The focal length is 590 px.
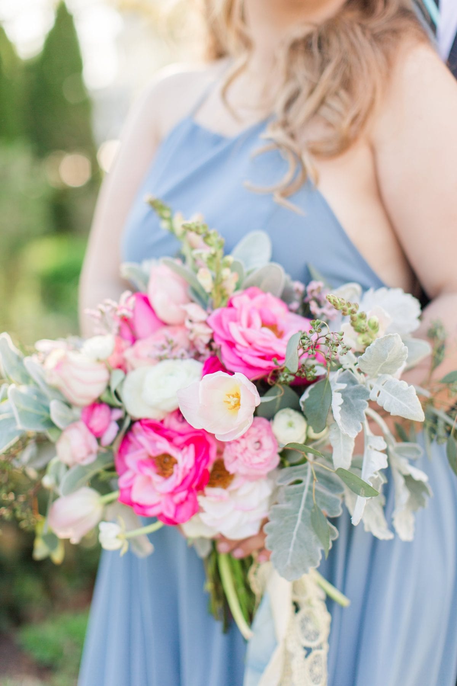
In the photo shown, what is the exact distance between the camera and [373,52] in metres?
1.33

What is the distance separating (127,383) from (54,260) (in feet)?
14.9

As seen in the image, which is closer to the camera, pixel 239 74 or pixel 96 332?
pixel 96 332

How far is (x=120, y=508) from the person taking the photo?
4.08 ft

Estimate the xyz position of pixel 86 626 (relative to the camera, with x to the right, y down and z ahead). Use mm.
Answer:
(-721, 1438, 2977)

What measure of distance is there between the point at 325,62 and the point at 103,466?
107 cm

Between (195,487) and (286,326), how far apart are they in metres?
0.33

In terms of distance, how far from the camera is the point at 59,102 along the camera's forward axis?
896 centimetres

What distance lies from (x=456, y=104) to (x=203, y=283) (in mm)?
651

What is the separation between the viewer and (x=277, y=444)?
104cm

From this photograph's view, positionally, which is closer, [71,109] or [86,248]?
[86,248]

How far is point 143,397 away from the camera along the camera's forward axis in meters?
1.08

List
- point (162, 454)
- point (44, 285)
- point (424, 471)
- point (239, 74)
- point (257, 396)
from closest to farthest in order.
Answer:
point (257, 396) → point (162, 454) → point (424, 471) → point (239, 74) → point (44, 285)

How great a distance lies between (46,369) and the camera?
1.16m

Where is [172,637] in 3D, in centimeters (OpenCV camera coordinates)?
(-13, 71, 142)

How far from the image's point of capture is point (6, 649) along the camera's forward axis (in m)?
2.96

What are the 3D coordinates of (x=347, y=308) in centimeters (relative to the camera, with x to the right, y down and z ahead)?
(18, -5, 88)

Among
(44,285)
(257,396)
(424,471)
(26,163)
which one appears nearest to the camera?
(257,396)

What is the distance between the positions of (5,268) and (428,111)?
5.04 m

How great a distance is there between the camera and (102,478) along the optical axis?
1235 millimetres

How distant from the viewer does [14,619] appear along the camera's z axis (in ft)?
10.3

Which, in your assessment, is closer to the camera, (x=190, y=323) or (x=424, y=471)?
(x=190, y=323)

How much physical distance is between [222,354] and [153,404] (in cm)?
16
